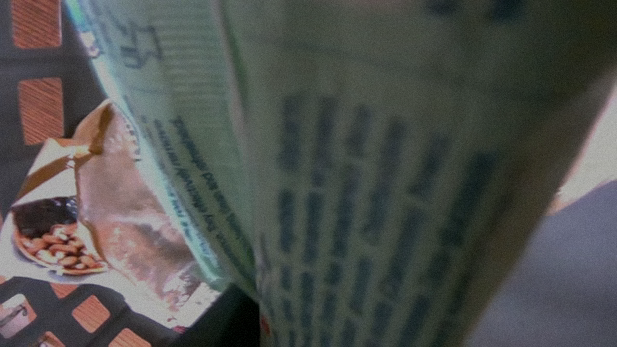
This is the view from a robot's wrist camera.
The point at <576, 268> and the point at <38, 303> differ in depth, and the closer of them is the point at <576, 268>.
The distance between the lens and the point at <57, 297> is 0.16 metres.
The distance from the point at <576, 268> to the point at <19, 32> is 0.19 metres.
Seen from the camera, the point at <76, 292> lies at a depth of 0.16 metres.
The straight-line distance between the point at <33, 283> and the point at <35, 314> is 0.02 metres.
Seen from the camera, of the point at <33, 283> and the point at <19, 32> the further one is the point at <33, 283>.
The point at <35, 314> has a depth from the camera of 0.15 metres.
